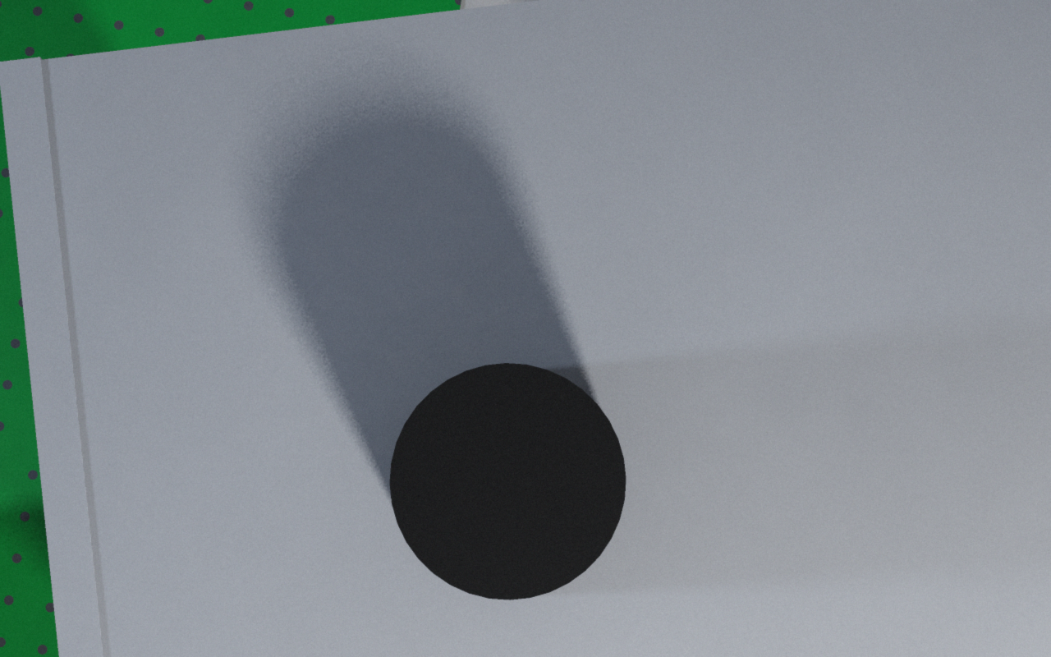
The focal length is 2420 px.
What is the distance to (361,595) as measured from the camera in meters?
0.50

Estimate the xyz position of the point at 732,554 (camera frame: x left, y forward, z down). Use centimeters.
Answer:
(-4.3, 50.2, 4.7)

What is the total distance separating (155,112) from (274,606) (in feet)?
0.35

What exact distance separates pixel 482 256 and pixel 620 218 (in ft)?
0.10

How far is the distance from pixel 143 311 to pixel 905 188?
16.2 cm

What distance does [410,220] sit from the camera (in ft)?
1.67

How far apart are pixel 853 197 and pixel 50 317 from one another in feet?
0.56

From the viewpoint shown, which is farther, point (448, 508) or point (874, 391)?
point (874, 391)

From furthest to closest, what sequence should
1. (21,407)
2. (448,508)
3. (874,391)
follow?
(21,407), (874,391), (448,508)

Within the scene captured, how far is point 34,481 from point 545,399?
0.39 metres

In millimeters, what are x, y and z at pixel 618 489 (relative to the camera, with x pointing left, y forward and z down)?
(-18, 474, 31)

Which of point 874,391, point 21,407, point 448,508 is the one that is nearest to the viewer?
point 448,508

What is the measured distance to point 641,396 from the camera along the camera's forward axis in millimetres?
505

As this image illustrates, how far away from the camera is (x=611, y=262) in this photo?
1.664ft

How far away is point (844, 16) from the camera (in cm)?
51.2

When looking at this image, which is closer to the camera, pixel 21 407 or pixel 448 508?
pixel 448 508

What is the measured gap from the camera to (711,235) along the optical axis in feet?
1.67

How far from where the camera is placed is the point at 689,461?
0.50 m

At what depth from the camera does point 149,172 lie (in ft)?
1.67

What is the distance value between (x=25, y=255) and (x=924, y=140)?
0.624 feet

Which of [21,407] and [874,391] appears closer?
[874,391]

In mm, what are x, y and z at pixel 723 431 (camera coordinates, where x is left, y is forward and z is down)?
(-41, 504, 21)

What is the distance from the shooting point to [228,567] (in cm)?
50.2
